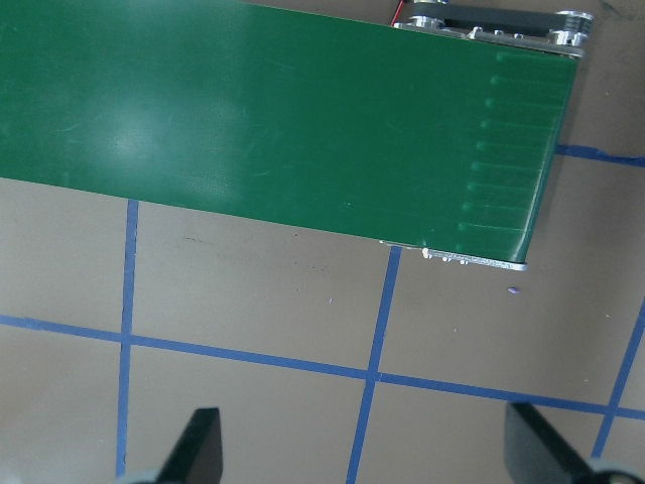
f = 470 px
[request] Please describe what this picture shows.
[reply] The picture shows a view from above of a green conveyor belt on a beige surface marked with a grid of blue lines, with dark gripper fingers at the lower edge.
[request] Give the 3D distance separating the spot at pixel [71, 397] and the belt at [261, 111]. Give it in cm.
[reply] 37.0 centimeters.
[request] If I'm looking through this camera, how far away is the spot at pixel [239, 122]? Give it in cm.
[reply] 33.7 centimeters.
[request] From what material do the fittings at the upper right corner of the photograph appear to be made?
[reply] The fittings appear to be made largely of silver-coloured metal.
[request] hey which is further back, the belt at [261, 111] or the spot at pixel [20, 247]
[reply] The spot at pixel [20, 247].
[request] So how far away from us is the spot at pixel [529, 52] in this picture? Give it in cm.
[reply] 31.7 centimeters.
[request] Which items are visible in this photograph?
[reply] A green conveyor belt with a dark drive belt at its end, a floor marked with blue lines, and two dark gripper fingers are visible.
